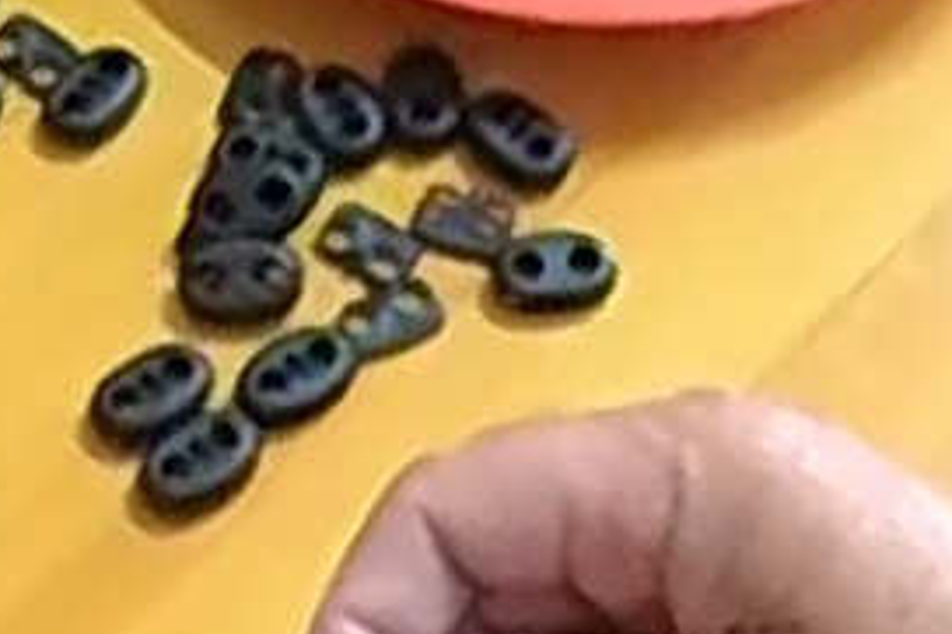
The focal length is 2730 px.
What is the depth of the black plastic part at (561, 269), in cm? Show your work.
Endpoints: (488, 273), (619, 273)
Physical span: about 2.3 cm
Span in pixels = 619 - 488 = 131 px
Distance from the camera = focal length * physical span / span in pixels = 2730 * 2.3 / 131 = 47.9 cm
